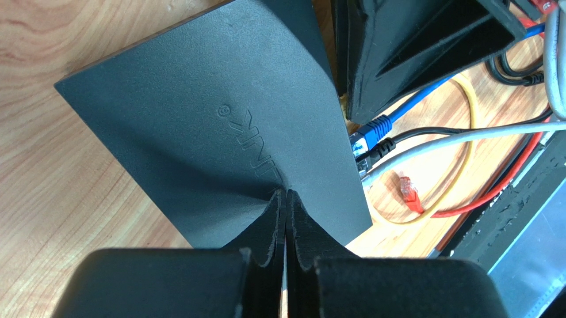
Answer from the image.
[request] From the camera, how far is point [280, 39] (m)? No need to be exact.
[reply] 0.12 m.
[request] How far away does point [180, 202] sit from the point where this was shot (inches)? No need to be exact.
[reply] 5 in.
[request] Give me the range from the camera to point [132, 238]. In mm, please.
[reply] 152 mm.
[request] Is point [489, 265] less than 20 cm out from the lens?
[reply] No.
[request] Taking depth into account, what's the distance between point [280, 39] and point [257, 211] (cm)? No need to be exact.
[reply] 8 cm.
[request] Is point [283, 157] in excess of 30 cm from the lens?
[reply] No.
